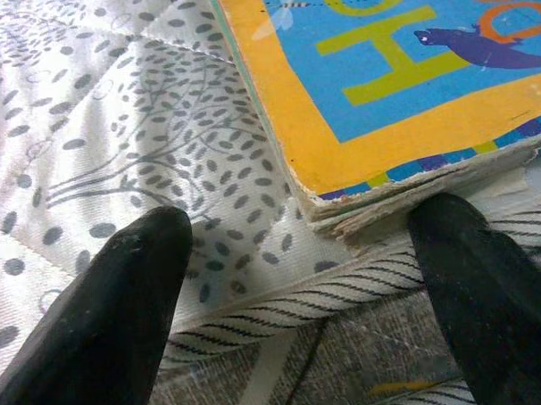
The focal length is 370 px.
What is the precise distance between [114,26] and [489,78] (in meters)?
0.152

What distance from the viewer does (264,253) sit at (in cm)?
10.1

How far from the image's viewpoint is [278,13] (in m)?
0.132

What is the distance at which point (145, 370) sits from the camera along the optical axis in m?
0.071

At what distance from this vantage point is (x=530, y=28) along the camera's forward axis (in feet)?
0.347

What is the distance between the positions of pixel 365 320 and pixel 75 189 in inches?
3.88

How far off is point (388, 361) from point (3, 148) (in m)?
0.149

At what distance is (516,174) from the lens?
0.093 metres

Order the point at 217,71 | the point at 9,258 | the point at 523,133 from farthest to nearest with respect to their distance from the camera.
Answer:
the point at 217,71 → the point at 9,258 → the point at 523,133

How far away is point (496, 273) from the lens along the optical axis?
0.206ft

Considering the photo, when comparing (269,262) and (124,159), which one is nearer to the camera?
(269,262)

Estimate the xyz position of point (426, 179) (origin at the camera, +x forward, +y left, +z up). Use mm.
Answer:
(88, -38, 6)

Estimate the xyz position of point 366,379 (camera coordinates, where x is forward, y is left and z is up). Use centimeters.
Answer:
(9.3, -2.5, -4.6)

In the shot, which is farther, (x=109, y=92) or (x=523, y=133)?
(x=109, y=92)

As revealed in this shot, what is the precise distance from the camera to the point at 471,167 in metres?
0.087

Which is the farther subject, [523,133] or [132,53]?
[132,53]

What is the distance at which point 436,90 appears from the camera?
0.100 meters

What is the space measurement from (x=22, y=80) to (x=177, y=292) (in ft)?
0.422

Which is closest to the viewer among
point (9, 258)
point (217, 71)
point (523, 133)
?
point (523, 133)

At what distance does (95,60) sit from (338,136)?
0.114 m

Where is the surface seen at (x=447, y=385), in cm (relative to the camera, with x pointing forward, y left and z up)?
(9.4, -4.7, -4.8)

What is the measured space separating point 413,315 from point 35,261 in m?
0.110

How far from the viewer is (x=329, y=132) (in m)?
0.100
